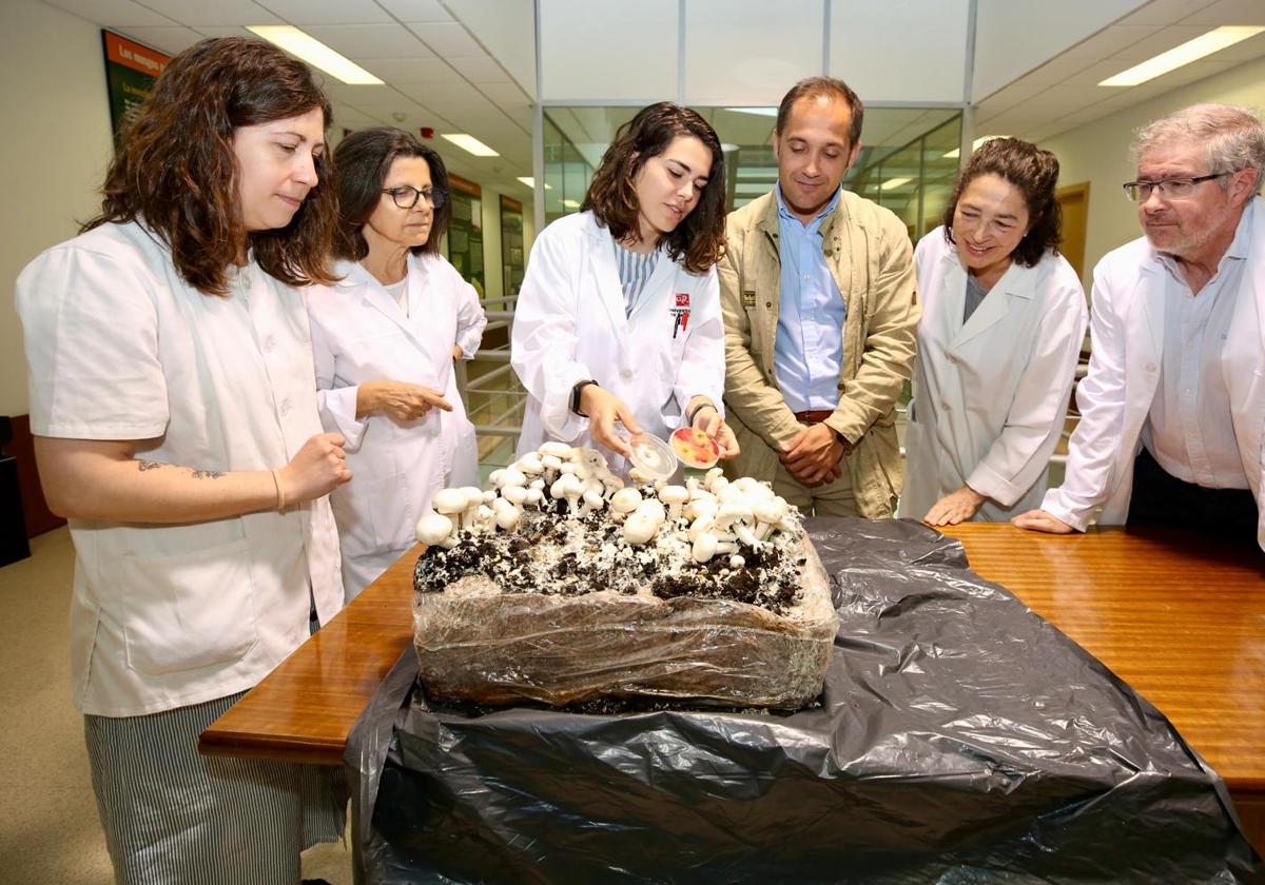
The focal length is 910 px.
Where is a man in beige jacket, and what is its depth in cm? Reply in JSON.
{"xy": [816, 320], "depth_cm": 175.8}
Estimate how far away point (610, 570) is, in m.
0.957
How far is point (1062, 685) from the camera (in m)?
0.999
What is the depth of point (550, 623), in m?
0.923
